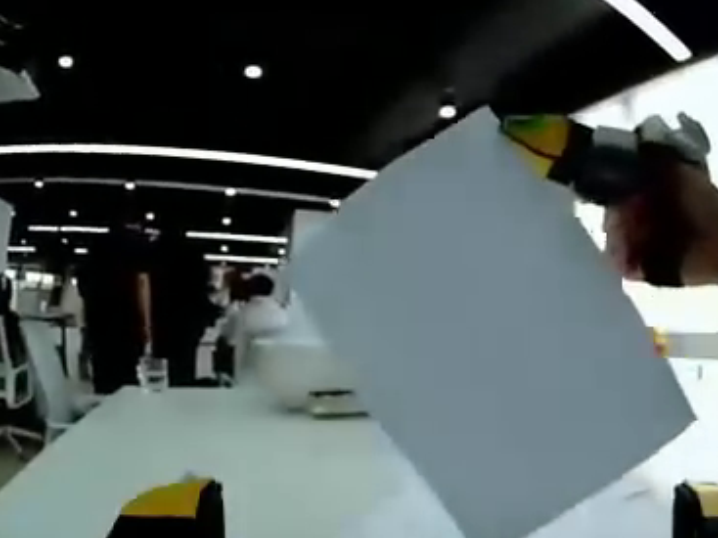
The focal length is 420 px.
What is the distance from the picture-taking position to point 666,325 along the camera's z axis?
2.082 m

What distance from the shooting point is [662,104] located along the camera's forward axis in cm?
215.8

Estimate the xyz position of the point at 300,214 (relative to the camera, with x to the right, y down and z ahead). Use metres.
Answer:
(-0.898, -0.824, 6.169)

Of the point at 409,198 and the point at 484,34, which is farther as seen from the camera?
the point at 484,34

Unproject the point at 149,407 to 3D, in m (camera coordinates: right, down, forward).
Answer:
(-0.484, 0.293, 0.804)

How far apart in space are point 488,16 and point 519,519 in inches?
111.73

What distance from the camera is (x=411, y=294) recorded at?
0.281m

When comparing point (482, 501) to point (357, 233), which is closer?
point (482, 501)

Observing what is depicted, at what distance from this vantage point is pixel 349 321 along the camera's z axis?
291mm

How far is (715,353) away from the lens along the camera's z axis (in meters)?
1.694

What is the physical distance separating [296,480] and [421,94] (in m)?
3.406

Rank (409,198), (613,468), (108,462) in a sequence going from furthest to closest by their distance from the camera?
(108,462)
(409,198)
(613,468)

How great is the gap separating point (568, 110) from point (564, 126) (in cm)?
346.0

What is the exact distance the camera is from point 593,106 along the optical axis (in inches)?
108.78

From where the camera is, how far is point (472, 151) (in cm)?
29.6

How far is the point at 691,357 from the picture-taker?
1.859 metres

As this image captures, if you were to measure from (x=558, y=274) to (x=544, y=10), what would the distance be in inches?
105.38

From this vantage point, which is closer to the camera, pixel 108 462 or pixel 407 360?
pixel 407 360

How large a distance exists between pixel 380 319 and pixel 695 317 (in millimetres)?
2579

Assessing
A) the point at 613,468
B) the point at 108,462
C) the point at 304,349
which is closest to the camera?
the point at 613,468

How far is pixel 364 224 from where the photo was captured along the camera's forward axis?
1.010 ft

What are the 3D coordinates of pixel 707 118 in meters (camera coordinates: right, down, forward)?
(2.164, -1.052, 1.821)

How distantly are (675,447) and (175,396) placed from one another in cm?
109.5
